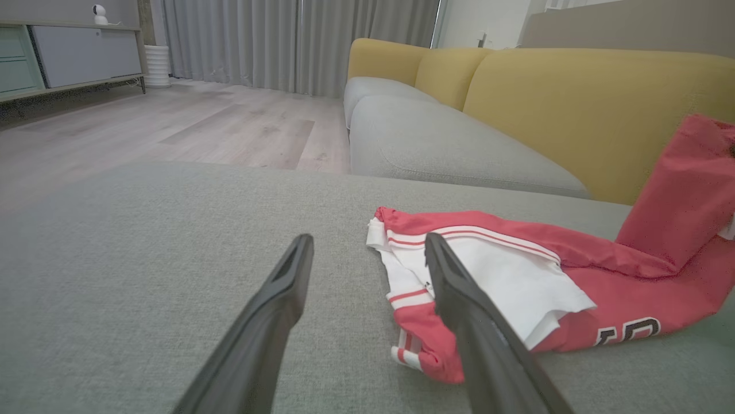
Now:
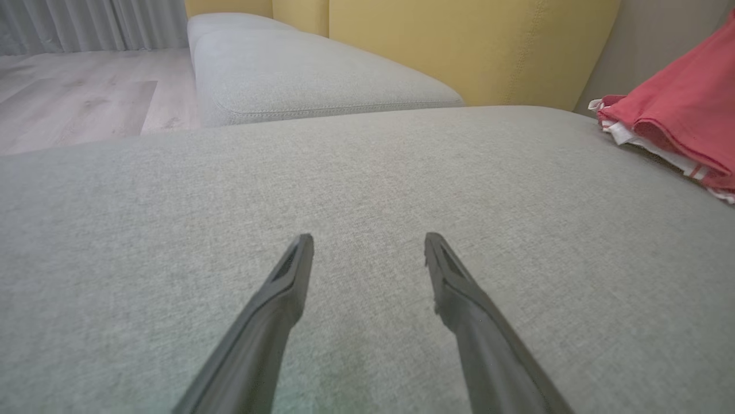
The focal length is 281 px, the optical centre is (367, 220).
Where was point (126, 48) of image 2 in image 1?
[295, 91]
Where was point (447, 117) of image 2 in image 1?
[572, 207]
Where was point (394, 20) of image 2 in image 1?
[531, 109]
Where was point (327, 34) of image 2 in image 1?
[462, 108]
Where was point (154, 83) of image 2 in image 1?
[312, 122]
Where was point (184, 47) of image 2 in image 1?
[336, 98]
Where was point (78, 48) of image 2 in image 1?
[263, 85]
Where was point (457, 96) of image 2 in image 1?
[581, 187]
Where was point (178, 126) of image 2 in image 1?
[326, 160]
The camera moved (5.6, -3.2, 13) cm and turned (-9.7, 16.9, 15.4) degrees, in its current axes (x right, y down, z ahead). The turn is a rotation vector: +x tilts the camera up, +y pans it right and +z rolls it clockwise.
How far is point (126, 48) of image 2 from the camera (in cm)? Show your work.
In image 1: (295, 91)
Lens distortion: too large to triangulate
Depth ~ 248.3 cm
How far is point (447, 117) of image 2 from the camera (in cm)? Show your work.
In image 1: (572, 207)
Lens distortion: small
Without the rotation = (572, 207) rotated by (9.7, -16.9, -15.4) degrees = (455, 126)
Parallax in y = 126 - 117 = 9 px, too small to triangulate
Depth ~ 35.0 cm
